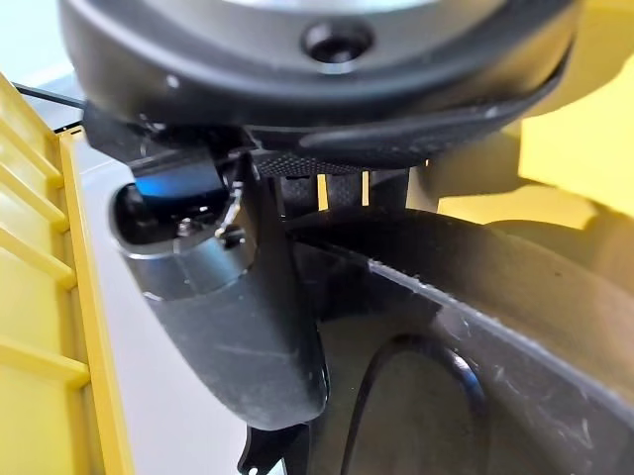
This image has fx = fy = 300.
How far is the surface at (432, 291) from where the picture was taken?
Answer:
It's 6.6 cm away.
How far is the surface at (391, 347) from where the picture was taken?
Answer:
It's 8.0 cm away.
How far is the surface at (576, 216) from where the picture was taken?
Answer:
It's 8.5 cm away.
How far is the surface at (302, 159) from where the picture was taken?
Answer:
It's 6.5 cm away.
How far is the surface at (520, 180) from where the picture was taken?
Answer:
It's 9.0 cm away.
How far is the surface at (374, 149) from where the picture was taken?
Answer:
It's 6.1 cm away.
